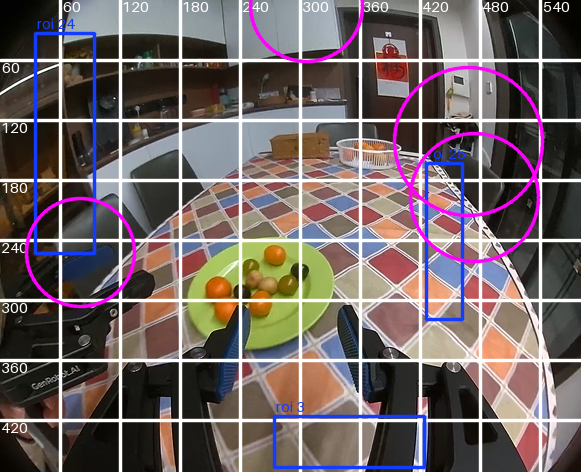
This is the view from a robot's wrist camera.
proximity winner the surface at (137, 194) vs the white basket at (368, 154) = the white basket at (368, 154)
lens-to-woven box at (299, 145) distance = 88.2cm
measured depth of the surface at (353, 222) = 46.3cm
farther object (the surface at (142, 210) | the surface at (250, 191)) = the surface at (142, 210)
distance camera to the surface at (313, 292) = 30.4cm
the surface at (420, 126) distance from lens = 177.5cm
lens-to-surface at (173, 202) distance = 100.6cm
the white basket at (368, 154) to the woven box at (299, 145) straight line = 31.3cm
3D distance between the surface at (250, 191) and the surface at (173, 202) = 59.2cm
